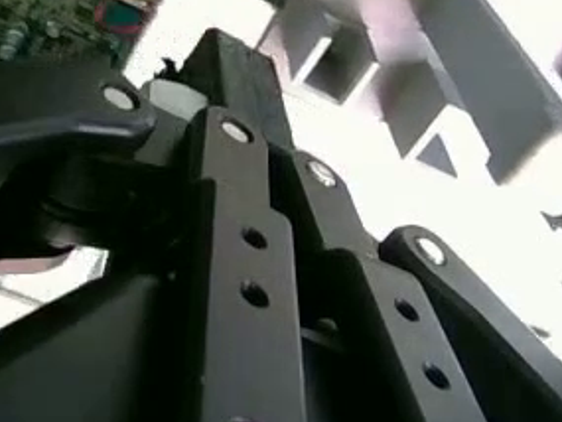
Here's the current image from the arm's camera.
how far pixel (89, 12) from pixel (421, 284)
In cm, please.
28.5 centimetres.
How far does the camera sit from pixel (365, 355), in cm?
9.2 centimetres.
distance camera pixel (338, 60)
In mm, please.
373 millimetres.
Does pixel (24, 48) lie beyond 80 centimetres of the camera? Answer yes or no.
No.
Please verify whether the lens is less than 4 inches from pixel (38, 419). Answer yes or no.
Yes.
